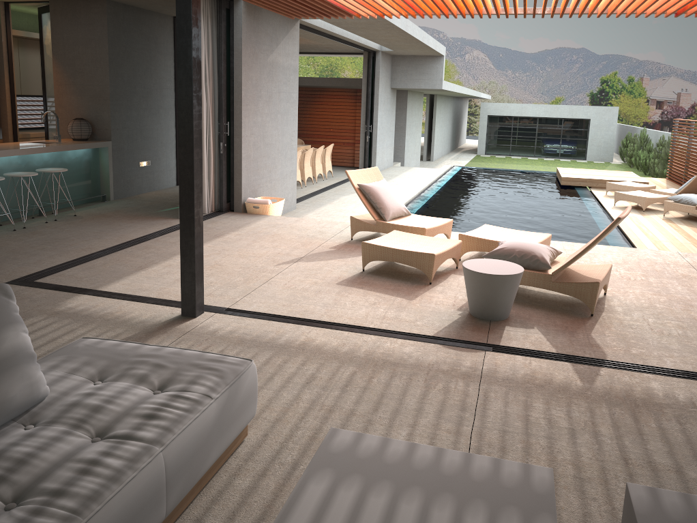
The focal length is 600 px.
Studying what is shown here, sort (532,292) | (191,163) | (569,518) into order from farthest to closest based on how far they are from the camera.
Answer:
(532,292) → (191,163) → (569,518)

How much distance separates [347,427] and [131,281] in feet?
9.92

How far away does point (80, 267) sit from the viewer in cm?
573

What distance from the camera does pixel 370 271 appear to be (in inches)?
234

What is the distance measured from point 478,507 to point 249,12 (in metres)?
7.58

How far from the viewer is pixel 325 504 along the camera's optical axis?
7.05 feet

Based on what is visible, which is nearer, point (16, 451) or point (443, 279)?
point (16, 451)

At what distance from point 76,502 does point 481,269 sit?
340 cm

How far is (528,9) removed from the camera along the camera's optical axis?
7.50 m

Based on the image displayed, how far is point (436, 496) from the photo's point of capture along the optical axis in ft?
7.26

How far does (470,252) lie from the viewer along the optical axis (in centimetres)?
681

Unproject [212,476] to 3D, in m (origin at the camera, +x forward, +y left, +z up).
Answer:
(2.69, 0.59, -0.93)

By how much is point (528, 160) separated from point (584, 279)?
26140mm

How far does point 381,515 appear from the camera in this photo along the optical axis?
210cm

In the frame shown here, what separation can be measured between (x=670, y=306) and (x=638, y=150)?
23.3m

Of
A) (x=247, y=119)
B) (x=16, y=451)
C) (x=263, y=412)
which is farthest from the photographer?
(x=247, y=119)

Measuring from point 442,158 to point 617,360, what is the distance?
25.5 metres

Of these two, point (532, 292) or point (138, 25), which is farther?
point (138, 25)

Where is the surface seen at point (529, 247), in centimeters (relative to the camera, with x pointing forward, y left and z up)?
(521, -156, 12)

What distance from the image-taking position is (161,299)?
4865mm

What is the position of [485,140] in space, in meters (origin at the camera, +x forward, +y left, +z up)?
(31.85, -7.32, 6.46)

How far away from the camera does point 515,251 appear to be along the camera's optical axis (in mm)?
5196
